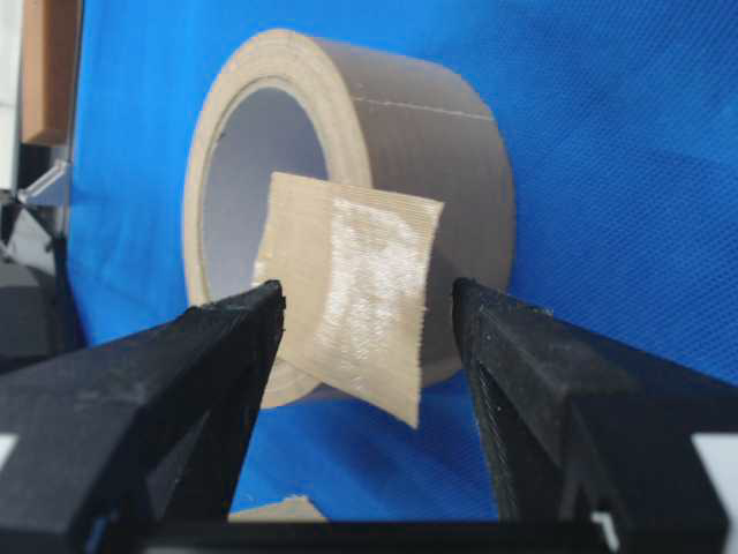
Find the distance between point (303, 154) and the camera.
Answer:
approx. 23.8 cm
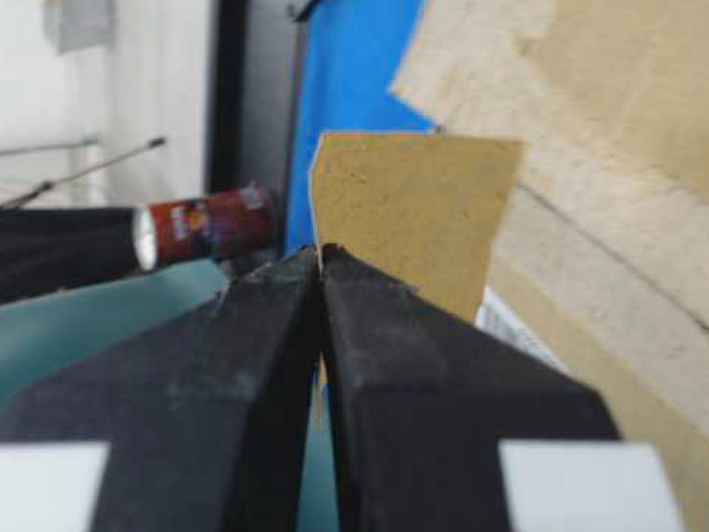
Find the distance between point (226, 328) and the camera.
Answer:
approx. 9.7 cm
